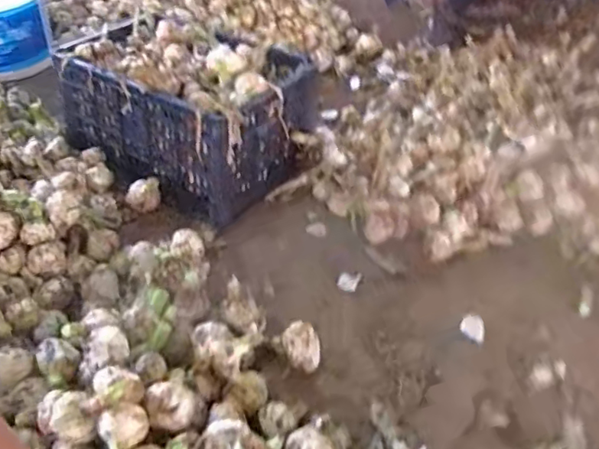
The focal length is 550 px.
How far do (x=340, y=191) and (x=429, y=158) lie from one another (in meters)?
0.176

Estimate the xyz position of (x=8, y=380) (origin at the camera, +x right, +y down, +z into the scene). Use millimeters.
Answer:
(-359, 194, 659)

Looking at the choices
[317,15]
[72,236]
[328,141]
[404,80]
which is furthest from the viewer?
[317,15]

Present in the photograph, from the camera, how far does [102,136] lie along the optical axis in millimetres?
1037

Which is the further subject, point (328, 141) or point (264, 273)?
point (328, 141)

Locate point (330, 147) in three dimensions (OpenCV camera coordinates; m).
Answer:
(0.057, -0.152, 1.086)

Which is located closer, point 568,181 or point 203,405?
point 203,405

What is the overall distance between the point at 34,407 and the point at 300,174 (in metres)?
0.630

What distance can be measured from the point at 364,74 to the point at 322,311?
77.0 cm

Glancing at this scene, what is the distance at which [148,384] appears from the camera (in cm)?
67.4

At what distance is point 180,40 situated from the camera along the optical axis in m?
1.036

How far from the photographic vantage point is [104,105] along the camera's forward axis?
3.473ft

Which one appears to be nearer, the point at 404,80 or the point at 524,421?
the point at 524,421

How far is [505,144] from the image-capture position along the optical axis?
1159mm

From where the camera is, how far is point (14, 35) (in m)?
1.310

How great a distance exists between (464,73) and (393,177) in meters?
0.526

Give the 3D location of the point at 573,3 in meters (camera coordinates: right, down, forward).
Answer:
(0.883, -0.729, 1.908)

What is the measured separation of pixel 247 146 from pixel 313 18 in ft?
2.606

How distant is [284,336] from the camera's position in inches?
31.01

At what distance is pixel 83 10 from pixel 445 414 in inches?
57.18

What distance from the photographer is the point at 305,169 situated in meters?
1.102

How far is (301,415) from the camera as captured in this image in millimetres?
743

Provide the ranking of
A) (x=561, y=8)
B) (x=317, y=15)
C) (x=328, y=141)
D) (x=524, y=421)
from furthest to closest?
(x=561, y=8) → (x=317, y=15) → (x=328, y=141) → (x=524, y=421)
